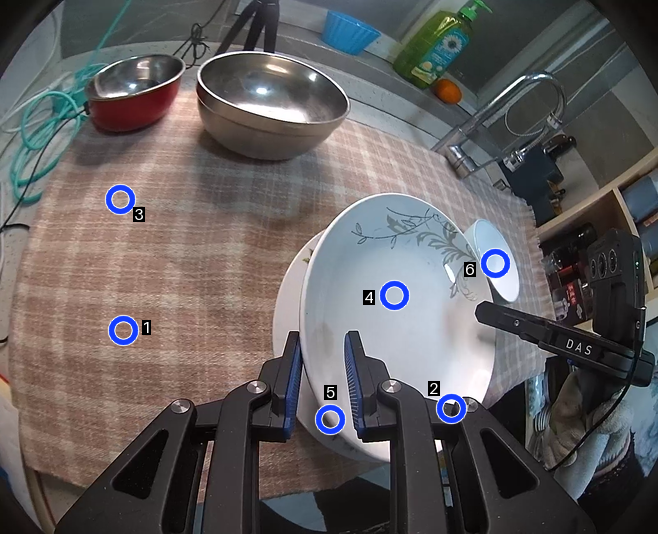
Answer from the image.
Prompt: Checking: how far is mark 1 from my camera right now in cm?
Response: The distance from the camera to mark 1 is 12.7 cm.

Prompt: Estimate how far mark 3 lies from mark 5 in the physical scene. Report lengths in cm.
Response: The vector from mark 5 to mark 3 has a length of 21.8 cm.

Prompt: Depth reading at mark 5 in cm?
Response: The distance from the camera to mark 5 is 10.0 cm.

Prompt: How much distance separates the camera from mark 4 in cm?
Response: From the viewpoint of this photo, mark 4 is 17.3 cm away.

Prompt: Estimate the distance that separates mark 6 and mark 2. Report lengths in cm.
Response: From mark 6 to mark 2 it is 29.5 cm.

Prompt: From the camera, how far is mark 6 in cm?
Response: The depth at mark 6 is 28.7 cm.

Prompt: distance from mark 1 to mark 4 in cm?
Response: The real-world distance between mark 1 and mark 4 is approximately 19.1 cm.

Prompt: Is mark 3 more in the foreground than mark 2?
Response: no

